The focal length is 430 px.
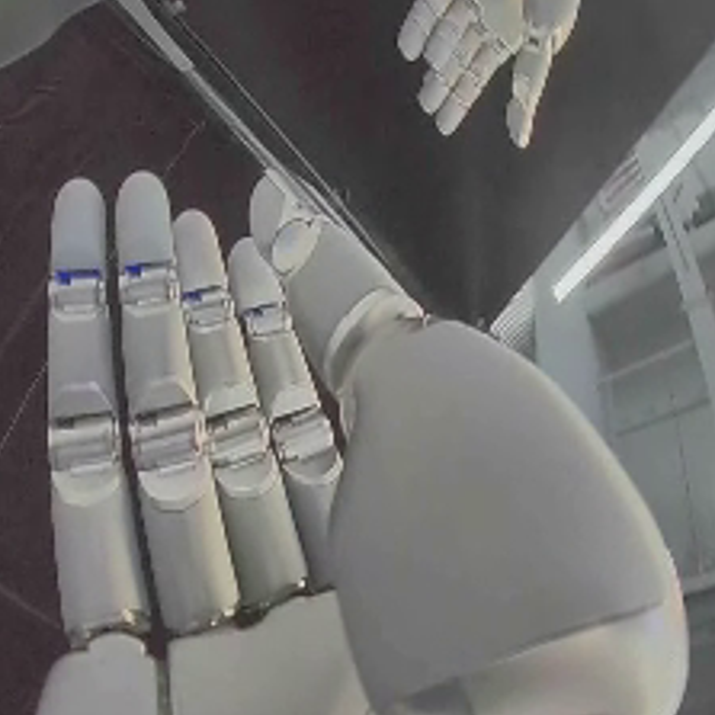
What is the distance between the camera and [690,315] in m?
1.993

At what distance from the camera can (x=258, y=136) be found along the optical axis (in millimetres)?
964

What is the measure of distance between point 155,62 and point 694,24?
1.587m

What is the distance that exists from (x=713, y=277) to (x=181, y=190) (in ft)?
9.735

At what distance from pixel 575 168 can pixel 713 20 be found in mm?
701

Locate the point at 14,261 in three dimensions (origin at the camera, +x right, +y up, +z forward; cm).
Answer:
(-60.2, 12.5, 61.5)

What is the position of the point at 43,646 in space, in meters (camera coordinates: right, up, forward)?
(-0.530, -0.389, 0.562)

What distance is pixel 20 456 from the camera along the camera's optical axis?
59.1 centimetres

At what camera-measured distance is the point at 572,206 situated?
4.109ft

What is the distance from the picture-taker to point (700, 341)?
6.225 feet

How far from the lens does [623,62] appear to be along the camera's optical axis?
103.2 centimetres

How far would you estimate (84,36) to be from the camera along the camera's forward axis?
0.683 meters

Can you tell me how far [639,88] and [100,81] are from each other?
148.9 cm

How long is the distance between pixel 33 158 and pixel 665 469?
293.4 cm

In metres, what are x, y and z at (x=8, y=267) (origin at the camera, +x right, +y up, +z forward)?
(-0.608, 0.115, 0.606)

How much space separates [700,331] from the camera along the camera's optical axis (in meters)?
1.916

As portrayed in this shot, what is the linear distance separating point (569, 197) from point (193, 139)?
3.645ft

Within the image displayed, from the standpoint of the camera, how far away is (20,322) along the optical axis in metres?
0.618
